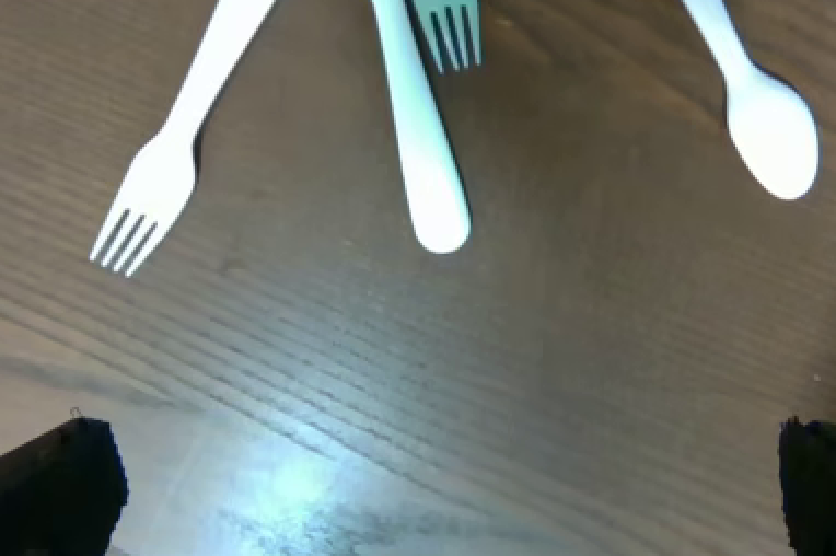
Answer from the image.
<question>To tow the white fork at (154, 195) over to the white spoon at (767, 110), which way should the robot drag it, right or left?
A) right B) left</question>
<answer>A</answer>
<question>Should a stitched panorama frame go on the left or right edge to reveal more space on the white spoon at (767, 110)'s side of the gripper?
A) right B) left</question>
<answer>A</answer>
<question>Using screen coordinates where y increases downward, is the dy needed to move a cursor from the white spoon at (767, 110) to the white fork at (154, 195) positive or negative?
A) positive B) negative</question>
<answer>A</answer>
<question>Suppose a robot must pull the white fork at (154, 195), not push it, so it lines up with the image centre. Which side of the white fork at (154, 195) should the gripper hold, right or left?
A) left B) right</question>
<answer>B</answer>
